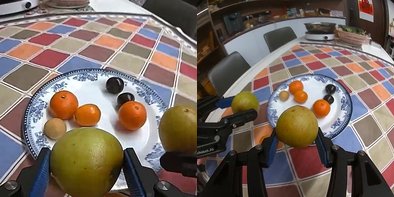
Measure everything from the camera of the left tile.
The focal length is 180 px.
Prompt: need width of the large green-yellow citrus fruit at (86,167)
Response: 4.6 cm

Prompt: Which of the large green-yellow citrus fruit at (86,167) and the blue-and-white plate at (89,86) is at the front, depth-wise?
Response: the large green-yellow citrus fruit

Prompt: How far apart, point to point, are the blue-and-white plate at (89,86) and the checkered cloth at (37,60)?
Response: 14.1 cm

